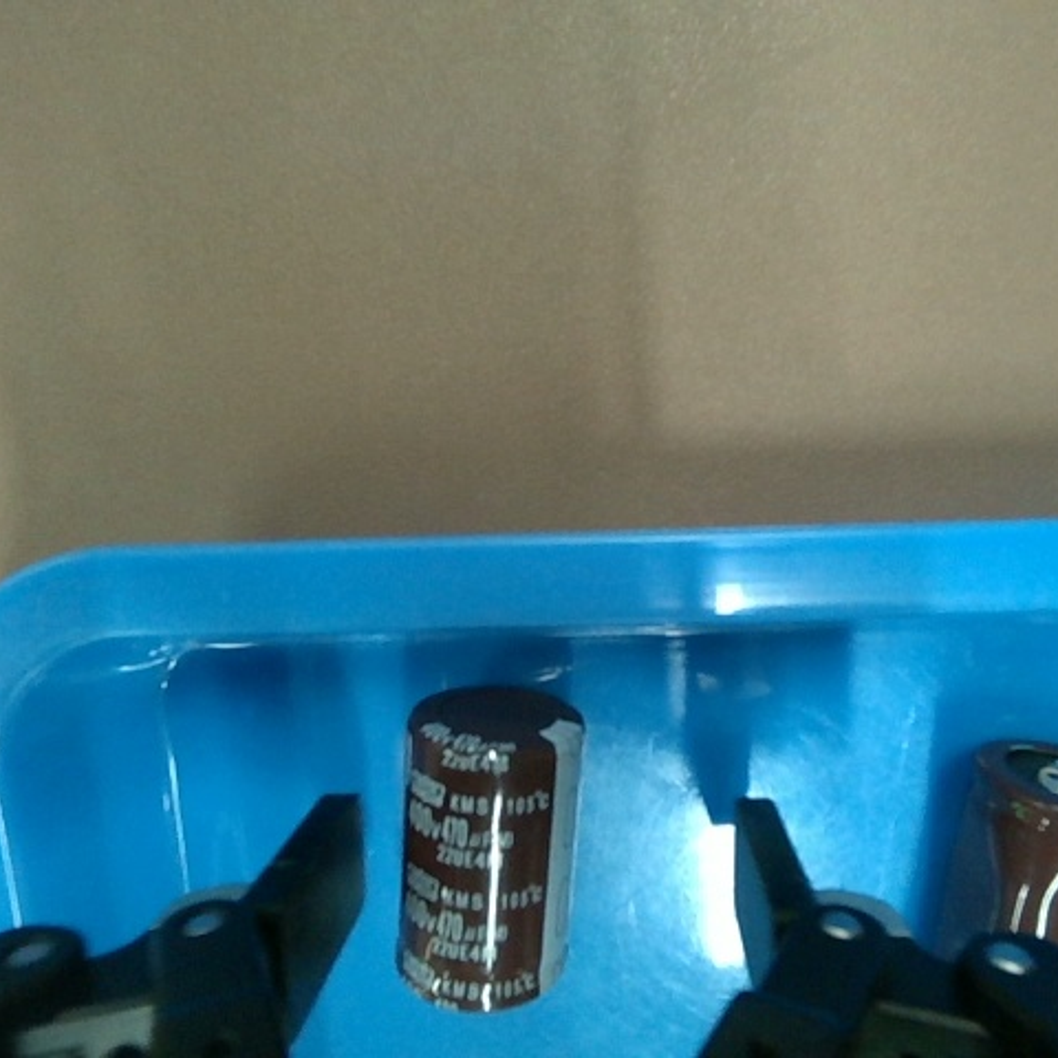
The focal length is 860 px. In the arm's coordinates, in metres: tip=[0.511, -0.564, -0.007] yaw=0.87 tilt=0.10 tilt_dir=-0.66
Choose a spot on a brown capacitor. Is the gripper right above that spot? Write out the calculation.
Brown capacitor: pixel (488, 849)
Where the gripper would land: (546, 861)
Offset right in the image ≈ -0.007 m
Offset up in the image ≈ 0.020 m
Image right, in the arm's axes = (cos(yaw), sin(yaw)) = (cos(0.87), sin(0.87)) = (0.645, 0.764)
Image up, in the arm's axes = (-sin(yaw), cos(yaw)) = (-0.764, 0.645)
Move = offset right × image right + offset up × image up = -0.007 × (0.645, 0.764) + 0.020 × (-0.764, 0.645) = (-0.020, 0.008) m
New position = tip + move = (0.511, -0.564) + (-0.020, 0.008) = (0.491, -0.556) m
Distance to move = √((-0.020)² + 0.008²) = 0.022 m
Lined up (within 0.02 m)? 0.022 ≥ 0.02, so no
